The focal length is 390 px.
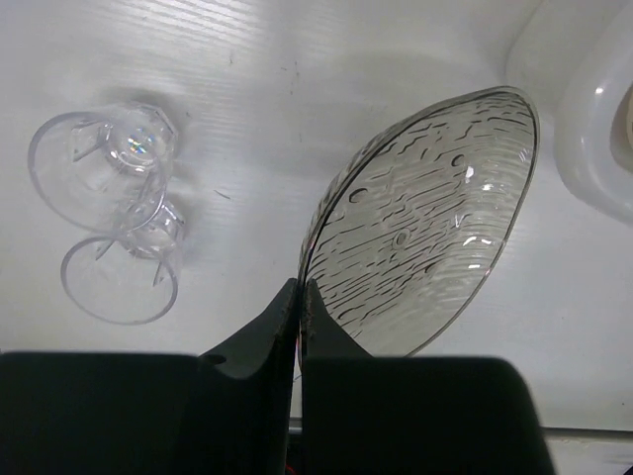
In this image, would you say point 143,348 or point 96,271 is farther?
point 143,348

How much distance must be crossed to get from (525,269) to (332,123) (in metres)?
0.215

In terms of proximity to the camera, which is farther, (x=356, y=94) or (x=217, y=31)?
(x=356, y=94)

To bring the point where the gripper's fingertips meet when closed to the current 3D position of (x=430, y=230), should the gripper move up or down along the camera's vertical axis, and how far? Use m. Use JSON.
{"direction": "up", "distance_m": 0.022}

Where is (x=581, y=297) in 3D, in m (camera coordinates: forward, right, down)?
(0.359, 0.247, 0.053)

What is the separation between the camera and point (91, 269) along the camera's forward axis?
0.297 m

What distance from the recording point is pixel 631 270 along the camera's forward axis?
1.143 ft

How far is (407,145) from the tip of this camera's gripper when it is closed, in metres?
0.071

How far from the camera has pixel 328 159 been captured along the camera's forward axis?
268mm

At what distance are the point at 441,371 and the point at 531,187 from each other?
12.11 inches

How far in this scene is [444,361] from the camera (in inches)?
1.32

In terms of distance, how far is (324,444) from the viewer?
29 mm

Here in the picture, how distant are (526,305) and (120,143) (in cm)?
36.1

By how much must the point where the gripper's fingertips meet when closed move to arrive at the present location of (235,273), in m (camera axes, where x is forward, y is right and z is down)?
(0.162, -0.058, 0.009)

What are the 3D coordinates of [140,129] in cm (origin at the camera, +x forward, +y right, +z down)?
(24.6, -11.2, -7.1)

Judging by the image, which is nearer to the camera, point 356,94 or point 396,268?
point 396,268

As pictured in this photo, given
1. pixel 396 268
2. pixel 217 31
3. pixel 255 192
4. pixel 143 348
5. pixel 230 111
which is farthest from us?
pixel 143 348

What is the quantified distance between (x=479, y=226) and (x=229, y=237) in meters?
0.176

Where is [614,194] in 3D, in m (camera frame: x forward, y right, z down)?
(0.161, 0.125, -0.020)

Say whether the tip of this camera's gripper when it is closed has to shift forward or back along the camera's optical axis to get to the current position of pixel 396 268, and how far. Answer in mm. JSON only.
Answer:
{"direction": "forward", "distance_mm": 37}

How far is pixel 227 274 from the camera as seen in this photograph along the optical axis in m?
0.311

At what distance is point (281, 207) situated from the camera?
28.4 centimetres

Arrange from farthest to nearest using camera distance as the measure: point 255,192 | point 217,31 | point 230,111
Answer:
point 255,192
point 230,111
point 217,31

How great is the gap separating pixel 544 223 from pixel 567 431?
1.057 feet

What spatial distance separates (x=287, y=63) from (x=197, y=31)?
54 millimetres

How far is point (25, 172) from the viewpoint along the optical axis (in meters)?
0.255

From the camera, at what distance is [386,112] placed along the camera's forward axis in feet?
0.838
